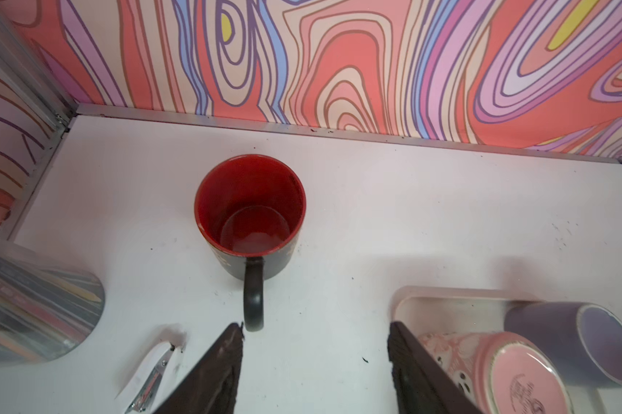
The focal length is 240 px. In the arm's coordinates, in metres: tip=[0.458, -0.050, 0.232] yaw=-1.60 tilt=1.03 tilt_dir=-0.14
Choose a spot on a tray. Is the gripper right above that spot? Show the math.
Tray: at (431, 309)
Where the gripper would land: (277, 353)
Error right in the picture ≈ 0.202 m
Error up in the picture ≈ 0.047 m
Picture right, in the arm's axes = (cos(yaw), sin(yaw)) = (cos(-1.60), sin(-1.60)) = (-0.029, -1.000)
Picture up, in the arm's axes = (-sin(yaw), cos(yaw)) = (1.000, -0.029)
Move = error right × picture right + error up × picture up = 0.202 × (-0.029, -1.000) + 0.047 × (1.000, -0.029) = (0.041, -0.203) m
Goal = tip + move = (0.458, -0.050) + (0.041, -0.203) = (0.499, -0.253) m
Length of the move = √(0.041² + (-0.203)²) = 0.207 m
Lined up (within 0.02 m)? 0.207 ≥ 0.02, so no
